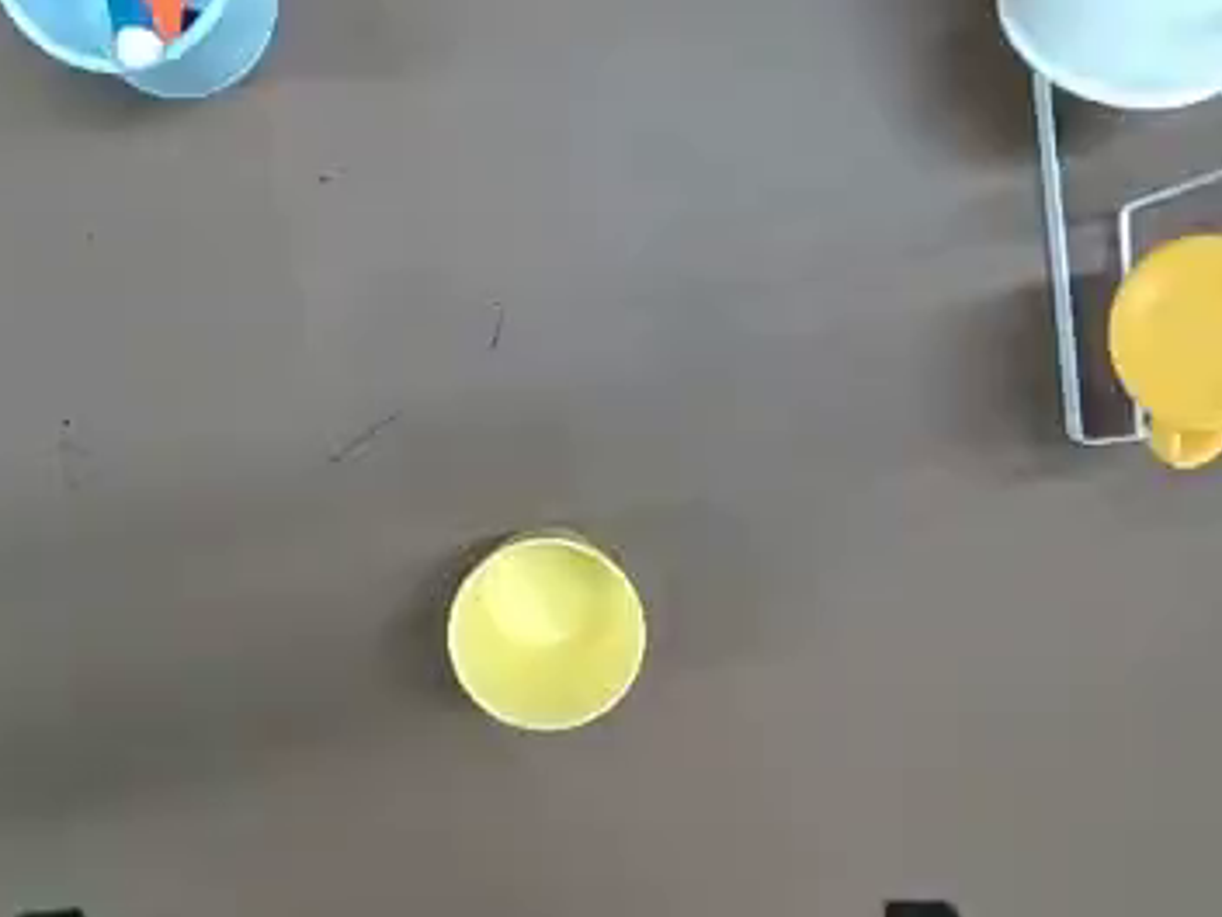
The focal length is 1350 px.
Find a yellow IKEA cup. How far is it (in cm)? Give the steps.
Position in the image: (546, 633)
Edge pixels: (446, 632), (647, 632)
Span in pixels = 647 - 446 = 201 px
Actual span ≈ 8.0 cm
Distance = focal length · actual span / span in pixels = 1350 · 8.0 / 201 = 53.7 cm
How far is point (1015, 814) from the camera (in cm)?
61.2
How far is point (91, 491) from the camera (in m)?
0.589
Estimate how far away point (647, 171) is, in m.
0.575
